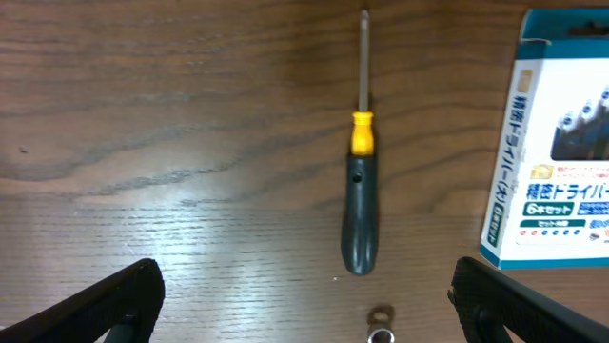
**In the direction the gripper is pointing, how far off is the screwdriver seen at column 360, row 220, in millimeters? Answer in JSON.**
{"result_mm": 78}

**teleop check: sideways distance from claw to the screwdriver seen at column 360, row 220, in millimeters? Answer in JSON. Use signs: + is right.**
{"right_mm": 33}

